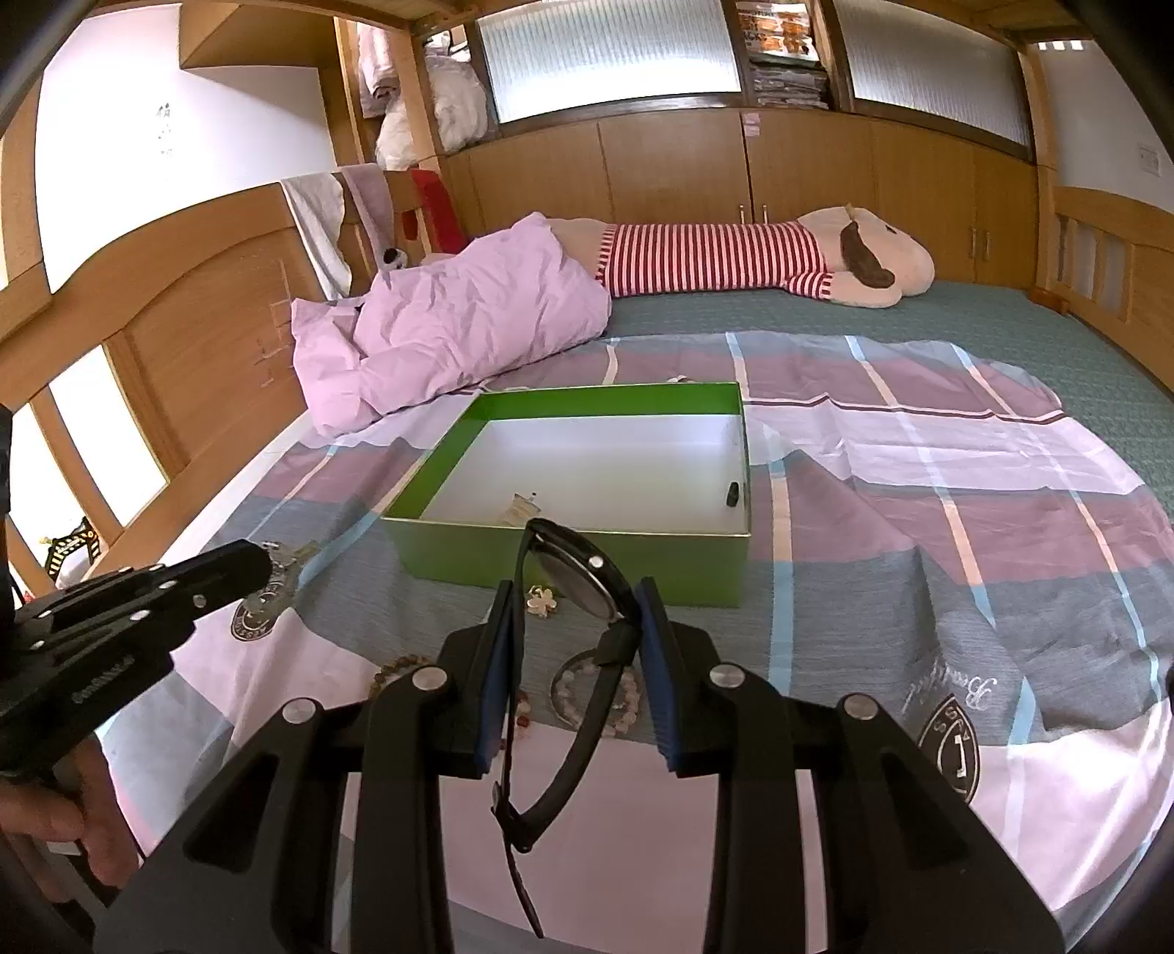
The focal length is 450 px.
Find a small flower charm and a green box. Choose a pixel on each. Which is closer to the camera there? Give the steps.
Small flower charm: pixel (540, 601), depth ≈ 32.1 cm
Green box: pixel (633, 465), depth ≈ 44.3 cm
Depths: 32.1 < 44.3
Closer: small flower charm
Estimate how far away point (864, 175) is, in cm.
83.1
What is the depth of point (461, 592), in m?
0.352
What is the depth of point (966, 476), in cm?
33.4
